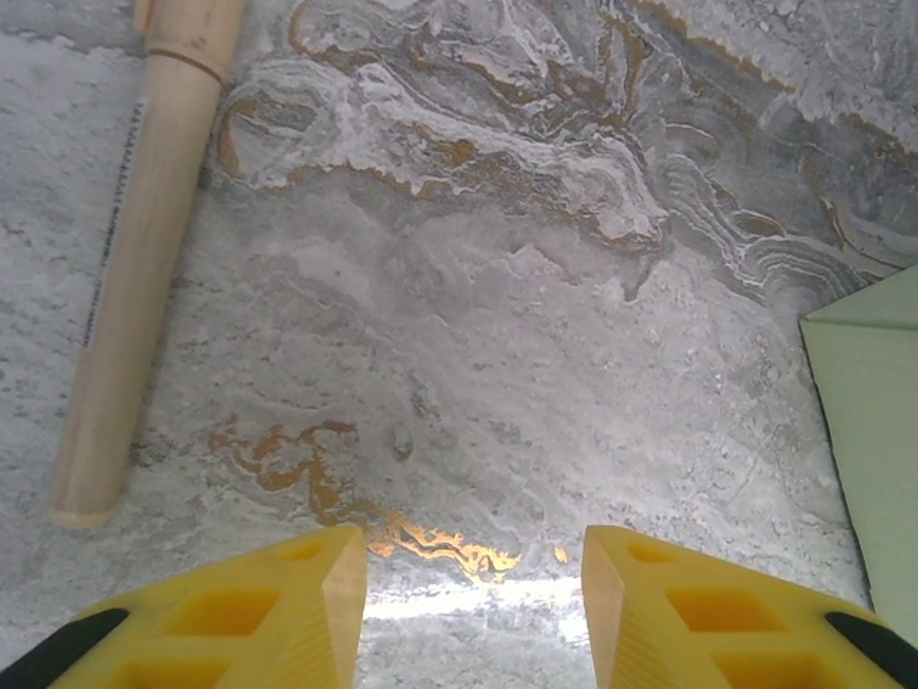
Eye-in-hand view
If you want to line up with the tan wooden stick @ 138,273, is it a left or a right move?
Answer:
Left.
What distance is the green card @ 875,429 from the robot's fingertips (cm)?
Answer:
About 11.0 centimeters.
How much higher or lower than the tool line is the tan wooden stick @ 138,273, as seen by the wrist camera (cm)?
Answer:
Up 4.2 centimeters.
